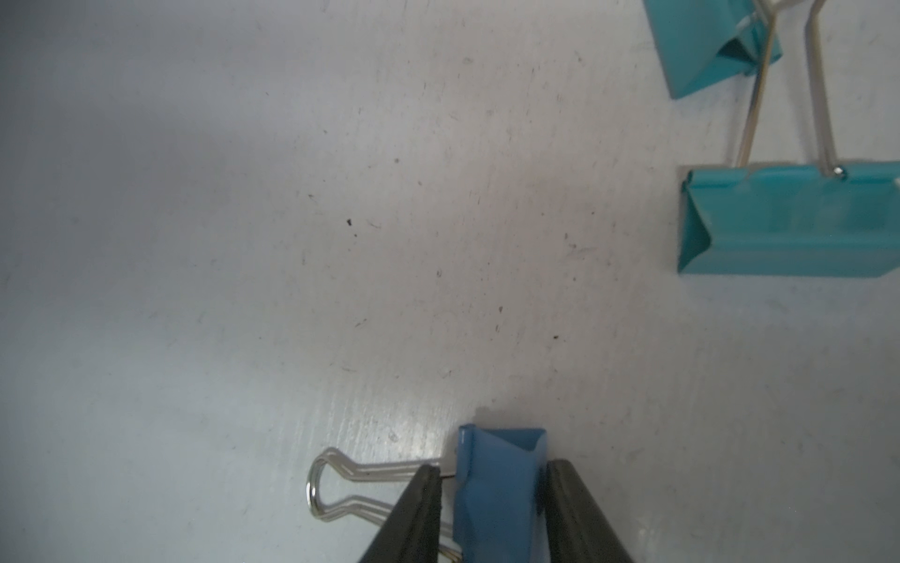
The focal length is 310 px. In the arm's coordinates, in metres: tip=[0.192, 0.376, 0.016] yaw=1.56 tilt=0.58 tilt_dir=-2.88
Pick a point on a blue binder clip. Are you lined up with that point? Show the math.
Blue binder clip: at (776, 219)
Spot straight below the gripper: (485, 474)
Error right in the picture ≈ 0.073 m
Error up in the picture ≈ 0.067 m
Picture right, in the arm's axes = (cos(yaw), sin(yaw)) = (cos(1.56), sin(1.56)) = (0.011, 1.000)
Picture up, in the arm's axes = (-sin(yaw), cos(yaw)) = (-1.000, 0.011)
Move = error right · picture right + error up · picture up = 0.073 · (0.011, 1.000) + 0.067 · (-1.000, 0.011) = (-0.066, 0.074) m
New position = tip + move = (0.192, 0.376) + (-0.066, 0.074) = (0.126, 0.450) m
Length of the move = √((-0.066)² + 0.074²) = 0.099 m
Lined up (within 0.02 m)? 0.099 ≥ 0.02, so no
